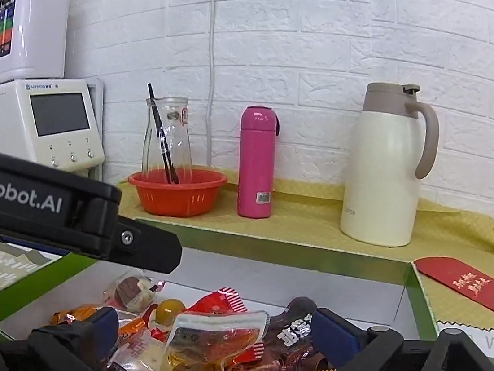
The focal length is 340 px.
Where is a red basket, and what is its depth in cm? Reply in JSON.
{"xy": [193, 198], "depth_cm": 56.6}
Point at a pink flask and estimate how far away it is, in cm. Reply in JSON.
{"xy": [258, 125], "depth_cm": 55.3}
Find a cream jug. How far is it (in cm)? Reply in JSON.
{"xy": [388, 163], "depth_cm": 45.5}
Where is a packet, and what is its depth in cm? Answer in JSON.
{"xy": [201, 342], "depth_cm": 18.8}
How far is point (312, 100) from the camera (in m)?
0.581
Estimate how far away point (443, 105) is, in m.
0.480
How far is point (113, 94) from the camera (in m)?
0.746
